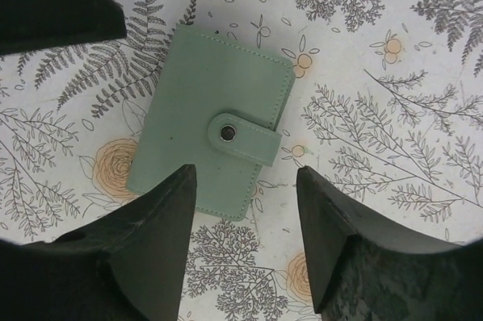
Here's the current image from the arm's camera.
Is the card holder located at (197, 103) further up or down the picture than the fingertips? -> up
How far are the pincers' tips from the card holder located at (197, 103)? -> 7.2 centimeters
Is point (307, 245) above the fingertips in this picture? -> no
